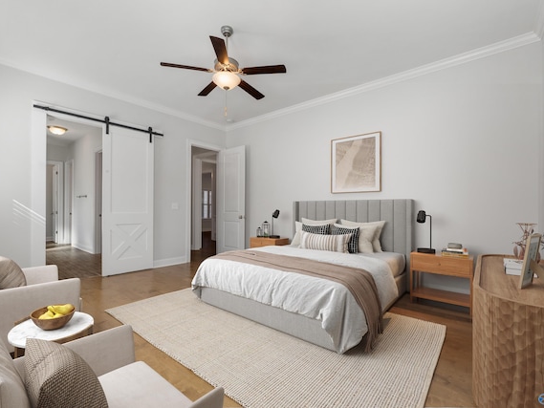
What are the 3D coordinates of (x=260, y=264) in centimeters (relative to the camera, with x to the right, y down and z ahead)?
(-12, 61, 283)

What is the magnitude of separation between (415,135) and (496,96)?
910 mm

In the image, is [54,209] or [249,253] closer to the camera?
[249,253]

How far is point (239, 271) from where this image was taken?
9.34 ft

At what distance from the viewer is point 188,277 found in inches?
177

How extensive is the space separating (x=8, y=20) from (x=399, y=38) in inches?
160

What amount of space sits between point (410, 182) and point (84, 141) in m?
7.23

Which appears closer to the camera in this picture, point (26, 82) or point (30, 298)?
point (30, 298)

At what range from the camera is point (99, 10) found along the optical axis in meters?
2.67

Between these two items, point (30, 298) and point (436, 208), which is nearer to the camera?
point (30, 298)

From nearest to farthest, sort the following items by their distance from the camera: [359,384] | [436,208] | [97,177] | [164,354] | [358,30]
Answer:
[359,384]
[164,354]
[358,30]
[436,208]
[97,177]

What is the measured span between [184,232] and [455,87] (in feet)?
16.4

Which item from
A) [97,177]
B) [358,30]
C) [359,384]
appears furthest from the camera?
[97,177]

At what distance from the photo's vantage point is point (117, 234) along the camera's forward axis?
15.1 feet

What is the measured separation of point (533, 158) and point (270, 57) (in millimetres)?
3154

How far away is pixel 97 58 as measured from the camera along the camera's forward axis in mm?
3538

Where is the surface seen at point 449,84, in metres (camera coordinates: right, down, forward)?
(2.25, -1.51, 3.53)

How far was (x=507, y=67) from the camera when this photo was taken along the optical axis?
3167mm

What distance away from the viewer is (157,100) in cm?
492

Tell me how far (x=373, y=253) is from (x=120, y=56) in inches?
159

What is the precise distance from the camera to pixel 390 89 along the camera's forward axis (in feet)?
13.1

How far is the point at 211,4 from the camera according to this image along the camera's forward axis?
101 inches

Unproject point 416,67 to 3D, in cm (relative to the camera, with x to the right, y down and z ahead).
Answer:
(191, -181, 370)
